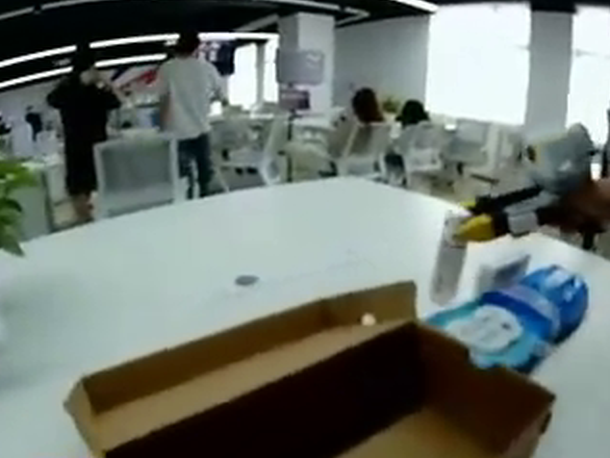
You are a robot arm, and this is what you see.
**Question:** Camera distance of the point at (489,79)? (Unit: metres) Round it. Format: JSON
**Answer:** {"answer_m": 4.5}

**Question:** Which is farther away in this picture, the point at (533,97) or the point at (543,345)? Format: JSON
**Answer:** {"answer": "point at (533,97)"}

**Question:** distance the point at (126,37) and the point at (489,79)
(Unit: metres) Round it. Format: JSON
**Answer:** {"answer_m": 5.4}

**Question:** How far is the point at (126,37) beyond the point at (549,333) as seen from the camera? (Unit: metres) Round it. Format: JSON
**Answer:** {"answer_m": 5.2}

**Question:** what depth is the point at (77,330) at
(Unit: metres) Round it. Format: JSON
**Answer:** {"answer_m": 0.5}

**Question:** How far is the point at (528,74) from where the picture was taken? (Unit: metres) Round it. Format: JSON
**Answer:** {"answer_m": 4.1}

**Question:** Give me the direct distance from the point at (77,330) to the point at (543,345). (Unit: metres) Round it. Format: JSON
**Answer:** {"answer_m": 0.6}

